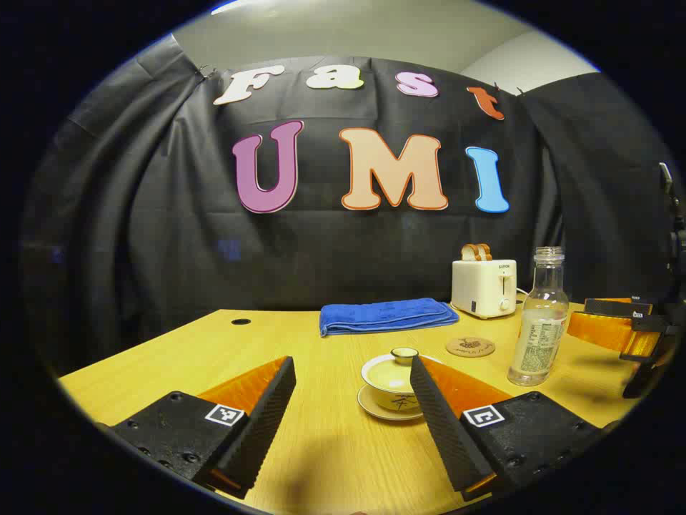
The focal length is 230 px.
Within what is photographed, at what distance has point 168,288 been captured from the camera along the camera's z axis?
0.562 m

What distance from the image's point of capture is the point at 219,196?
654mm

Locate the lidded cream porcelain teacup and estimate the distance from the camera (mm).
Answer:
(394, 383), 181 mm

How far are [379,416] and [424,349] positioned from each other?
0.782 ft

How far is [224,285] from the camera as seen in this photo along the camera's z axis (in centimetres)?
67.4

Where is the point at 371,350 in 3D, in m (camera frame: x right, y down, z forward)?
(0.054, 0.200, 0.400)

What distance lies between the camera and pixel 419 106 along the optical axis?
0.664 metres

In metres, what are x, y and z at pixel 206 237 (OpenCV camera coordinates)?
(-0.445, -0.077, 0.651)

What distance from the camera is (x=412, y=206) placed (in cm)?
67.0

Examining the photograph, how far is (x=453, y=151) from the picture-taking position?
66.6 cm

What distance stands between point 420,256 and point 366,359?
1.417 ft

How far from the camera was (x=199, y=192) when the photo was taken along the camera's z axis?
631mm

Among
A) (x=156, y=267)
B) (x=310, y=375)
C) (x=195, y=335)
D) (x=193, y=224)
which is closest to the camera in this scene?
(x=310, y=375)

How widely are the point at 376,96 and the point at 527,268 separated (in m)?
0.946

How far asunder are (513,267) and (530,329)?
0.351m

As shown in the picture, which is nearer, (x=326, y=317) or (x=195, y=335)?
(x=195, y=335)

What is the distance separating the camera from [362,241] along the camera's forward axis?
679 millimetres

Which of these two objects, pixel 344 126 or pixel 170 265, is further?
pixel 344 126
